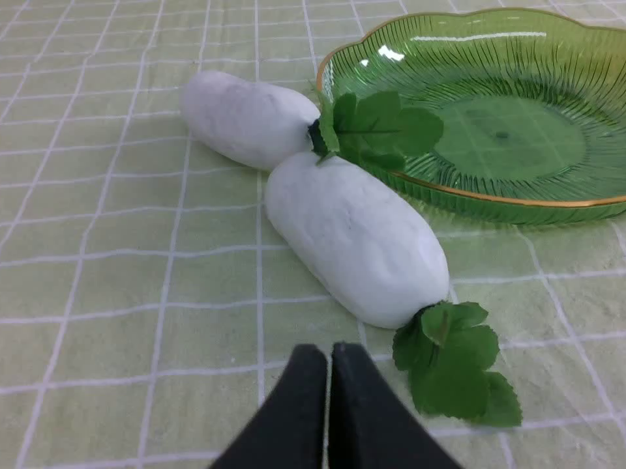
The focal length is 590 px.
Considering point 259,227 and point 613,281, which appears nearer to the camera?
point 613,281

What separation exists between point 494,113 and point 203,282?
0.806ft

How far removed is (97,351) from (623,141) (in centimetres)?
34.1

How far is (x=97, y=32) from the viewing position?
0.555 metres

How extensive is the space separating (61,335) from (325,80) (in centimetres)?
22.6

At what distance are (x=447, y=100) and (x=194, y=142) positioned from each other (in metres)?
0.186

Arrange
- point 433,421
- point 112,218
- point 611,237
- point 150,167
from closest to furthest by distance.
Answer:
1. point 433,421
2. point 611,237
3. point 112,218
4. point 150,167

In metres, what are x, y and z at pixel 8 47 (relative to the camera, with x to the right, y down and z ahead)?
(-0.273, -0.168, 0.535)

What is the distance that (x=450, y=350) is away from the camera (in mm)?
230

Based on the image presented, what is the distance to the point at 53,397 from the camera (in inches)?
10.17

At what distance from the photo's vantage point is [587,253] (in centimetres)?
31.1

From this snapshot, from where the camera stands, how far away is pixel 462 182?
0.362 metres

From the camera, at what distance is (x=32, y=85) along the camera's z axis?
480 mm

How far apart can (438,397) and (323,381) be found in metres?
0.142

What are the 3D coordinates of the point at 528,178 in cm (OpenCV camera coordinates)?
(13.3, -3.5, 36.4)

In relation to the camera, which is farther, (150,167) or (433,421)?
(150,167)

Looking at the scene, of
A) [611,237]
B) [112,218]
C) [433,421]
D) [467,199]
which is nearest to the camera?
[433,421]

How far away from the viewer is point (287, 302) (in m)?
0.294

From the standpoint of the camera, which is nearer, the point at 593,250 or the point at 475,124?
the point at 593,250

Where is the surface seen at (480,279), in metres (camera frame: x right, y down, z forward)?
(0.086, 0.023, 0.300)

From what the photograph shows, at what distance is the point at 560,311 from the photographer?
28.3 centimetres

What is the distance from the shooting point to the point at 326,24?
0.554 m

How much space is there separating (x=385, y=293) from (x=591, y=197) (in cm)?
16.6
